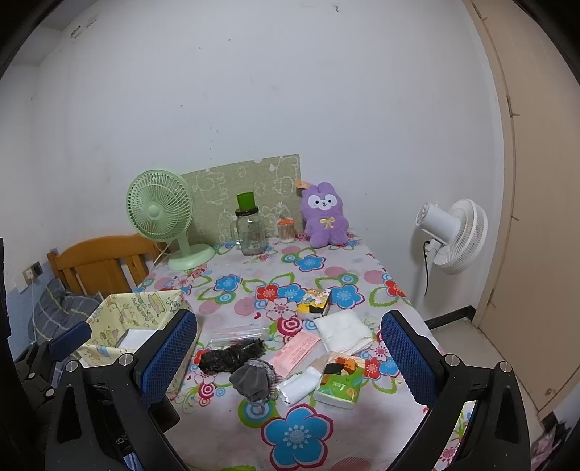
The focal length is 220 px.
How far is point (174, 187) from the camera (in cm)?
52.8
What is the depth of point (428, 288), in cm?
96.7
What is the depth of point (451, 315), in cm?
107.4
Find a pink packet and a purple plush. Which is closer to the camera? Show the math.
Pink packet: at (301, 344), depth ≈ 33.0 cm
Purple plush: at (321, 207), depth ≈ 67.7 cm
Compare the depths: 33.0 < 67.7
Closer to the camera: pink packet
